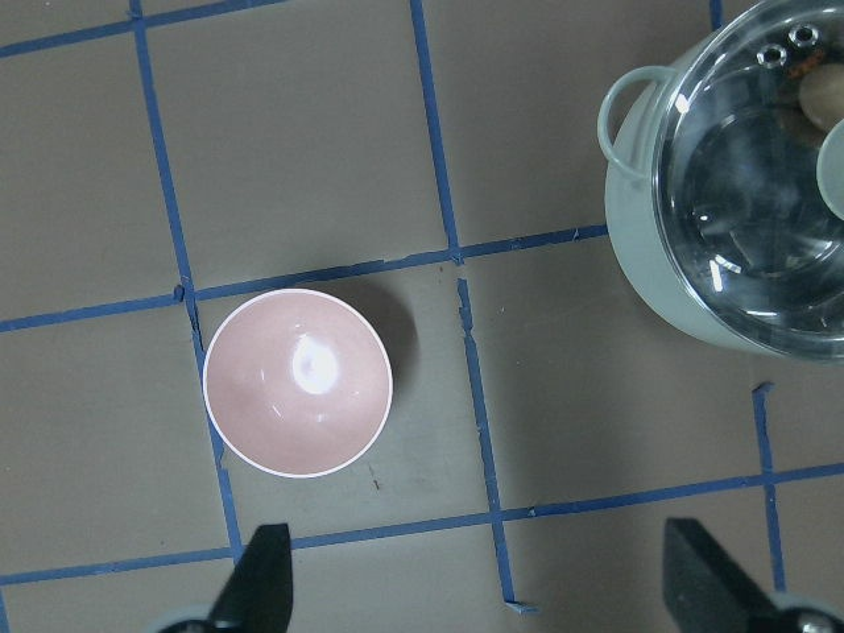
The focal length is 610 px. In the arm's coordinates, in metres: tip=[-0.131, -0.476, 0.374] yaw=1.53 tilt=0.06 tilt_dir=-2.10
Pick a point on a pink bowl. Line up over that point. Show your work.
Pink bowl: pixel (297, 376)
Spot straight below the gripper: (462, 349)
Error right in the picture: about -0.145 m
Error up in the picture: about -0.022 m
Picture right, in the arm's axes = (cos(yaw), sin(yaw)) = (cos(1.53), sin(1.53)) = (0.041, 0.999)
Picture up, in the arm's axes = (-sin(yaw), cos(yaw)) = (-0.999, 0.041)
Move = error right * picture right + error up * picture up = -0.145 * (0.041, 0.999) + (-0.022) * (-0.999, 0.041) = (0.016, -0.146) m
New position = tip + move = (-0.131, -0.476) + (0.016, -0.146) = (-0.115, -0.622) m
Distance to move = sqrt(0.016^2 + (-0.146)^2) = 0.147 m
Lined up to begin with (within 0.02 m)? 0.147 >= 0.02, so no
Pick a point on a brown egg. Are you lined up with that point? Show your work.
Brown egg: pixel (822, 86)
Spot straight below the gripper: (462, 349)
Error right in the picture: about 0.231 m
Error up in the picture: about 0.185 m
Picture right, in the arm's axes = (cos(yaw), sin(yaw)) = (cos(1.53), sin(1.53)) = (0.041, 0.999)
Picture up, in the arm's axes = (-sin(yaw), cos(yaw)) = (-0.999, 0.041)
Move = error right * picture right + error up * picture up = 0.231 * (0.041, 0.999) + 0.185 * (-0.999, 0.041) = (-0.175, 0.238) m
New position = tip + move = (-0.131, -0.476) + (-0.175, 0.238) = (-0.306, -0.238) m
Distance to move = sqrt((-0.175)^2 + 0.238^2) = 0.295 m
Lined up (within 0.02 m)? 0.295 >= 0.02, so no
